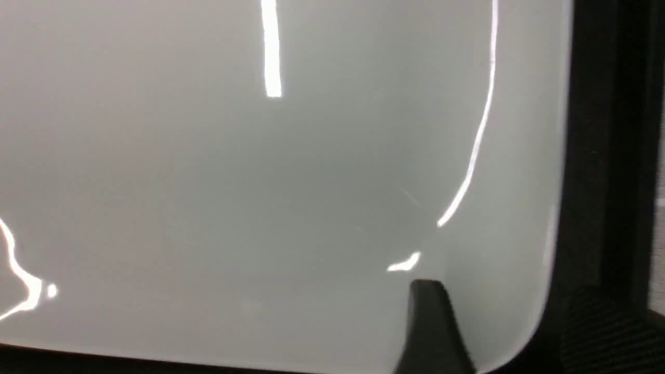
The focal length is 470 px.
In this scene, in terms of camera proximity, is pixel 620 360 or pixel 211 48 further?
pixel 211 48

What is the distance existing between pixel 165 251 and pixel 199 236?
0.60 inches

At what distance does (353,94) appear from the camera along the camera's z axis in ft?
0.542

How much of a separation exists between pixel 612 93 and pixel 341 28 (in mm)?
93

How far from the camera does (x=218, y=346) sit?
0.180 m

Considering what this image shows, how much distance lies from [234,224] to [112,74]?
0.072 meters

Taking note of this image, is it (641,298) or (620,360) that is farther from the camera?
(641,298)

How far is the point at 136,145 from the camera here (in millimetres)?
179

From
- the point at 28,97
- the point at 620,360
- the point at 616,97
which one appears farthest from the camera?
the point at 28,97

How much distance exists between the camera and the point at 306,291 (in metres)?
0.176

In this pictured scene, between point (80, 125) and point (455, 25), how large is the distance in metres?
0.142

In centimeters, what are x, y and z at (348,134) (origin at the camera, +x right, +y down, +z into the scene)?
(0.5, -2.1, 16.8)

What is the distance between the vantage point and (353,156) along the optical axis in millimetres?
169

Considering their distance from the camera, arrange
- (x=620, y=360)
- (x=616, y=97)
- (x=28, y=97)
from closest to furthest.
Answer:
(x=620, y=360) < (x=616, y=97) < (x=28, y=97)

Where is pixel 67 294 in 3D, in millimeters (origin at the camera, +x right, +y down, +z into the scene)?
(-106, 41, 188)

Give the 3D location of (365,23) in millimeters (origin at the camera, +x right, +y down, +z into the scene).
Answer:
(11, -58, 161)

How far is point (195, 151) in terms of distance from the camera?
0.176 meters

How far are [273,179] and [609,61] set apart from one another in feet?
0.397

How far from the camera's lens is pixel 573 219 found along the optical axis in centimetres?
16.4

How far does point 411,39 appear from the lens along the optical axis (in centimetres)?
16.0

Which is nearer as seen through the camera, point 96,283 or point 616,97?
point 616,97

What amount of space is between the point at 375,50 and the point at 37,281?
0.522ft

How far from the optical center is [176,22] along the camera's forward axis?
170 mm
